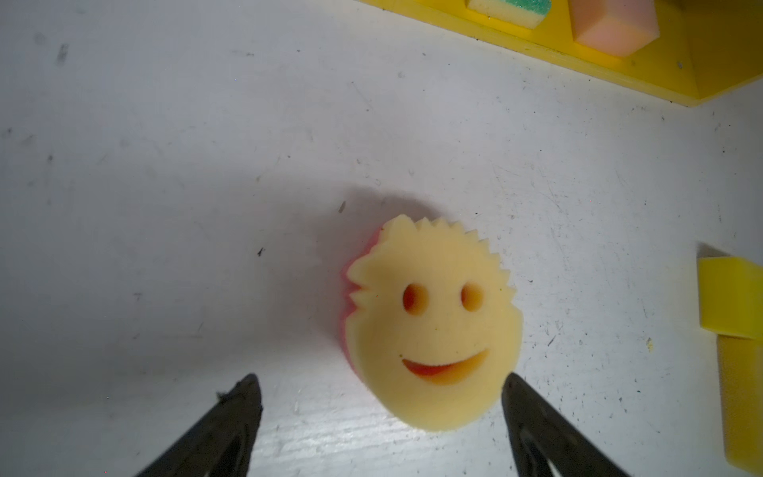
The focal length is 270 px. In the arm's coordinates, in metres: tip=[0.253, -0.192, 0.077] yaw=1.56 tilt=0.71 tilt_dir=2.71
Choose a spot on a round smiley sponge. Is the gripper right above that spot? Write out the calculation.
Round smiley sponge: at (433, 326)
Going straight down, the gripper lands at: (351, 360)
Error right in the image ≈ 0.042 m
Error up in the image ≈ 0.012 m
Image right, in the arm's axes = (cos(yaw), sin(yaw)) = (cos(1.56), sin(1.56)) = (0.011, 1.000)
Image up, in the arm's axes = (-sin(yaw), cos(yaw)) = (-1.000, 0.011)
Move = error right * image right + error up * image up = 0.042 * (0.011, 1.000) + 0.012 * (-1.000, 0.011) = (-0.012, 0.042) m
New position = tip + move = (0.253, -0.192) + (-0.012, 0.042) = (0.241, -0.150) m
Length of the move = sqrt((-0.012)^2 + 0.042^2) = 0.044 m
Lined up (within 0.02 m)? 0.044 >= 0.02, so no
